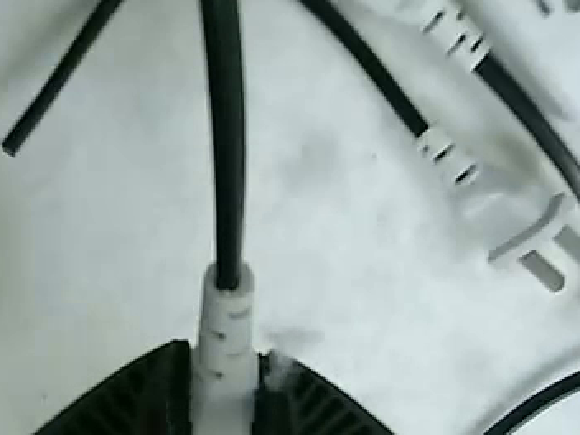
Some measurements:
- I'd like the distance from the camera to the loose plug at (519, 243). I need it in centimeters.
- ~18.1cm
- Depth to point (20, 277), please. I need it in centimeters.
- ~19.4cm
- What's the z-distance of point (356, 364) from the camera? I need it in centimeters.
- ~20.4cm
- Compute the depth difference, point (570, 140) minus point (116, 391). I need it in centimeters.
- ~7.3cm
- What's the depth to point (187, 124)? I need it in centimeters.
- ~18.5cm
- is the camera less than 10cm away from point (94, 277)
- no
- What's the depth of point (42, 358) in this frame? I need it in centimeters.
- ~20.0cm
